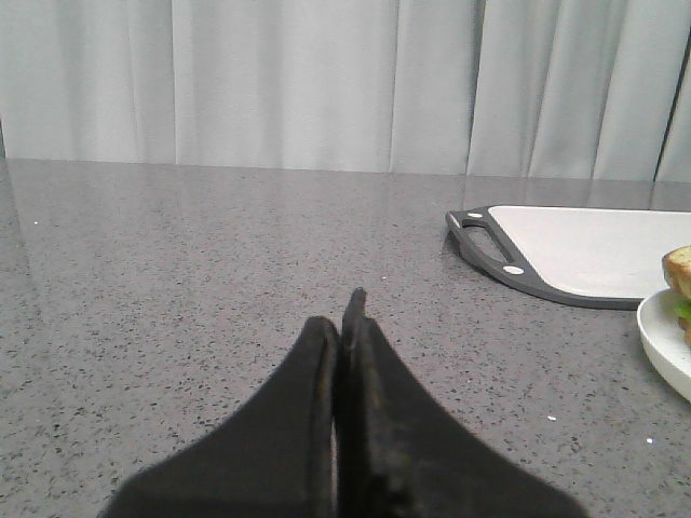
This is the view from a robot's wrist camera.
Which has more distance from the camera: the surface at (84, 436) or the surface at (299, 292)? the surface at (299, 292)
I want to know how far the surface at (688, 474) is from the camera. No need to be exact. around 231 mm
If you measured from the camera, would the surface at (385, 346) or the surface at (441, 354) be closer? the surface at (385, 346)
Has the surface at (466, 242) got more than 300 mm of space between it and the camera? (Y/N) Y
Can you tell how far the surface at (366, 438) is from the camera? No need to be exact. around 76 mm
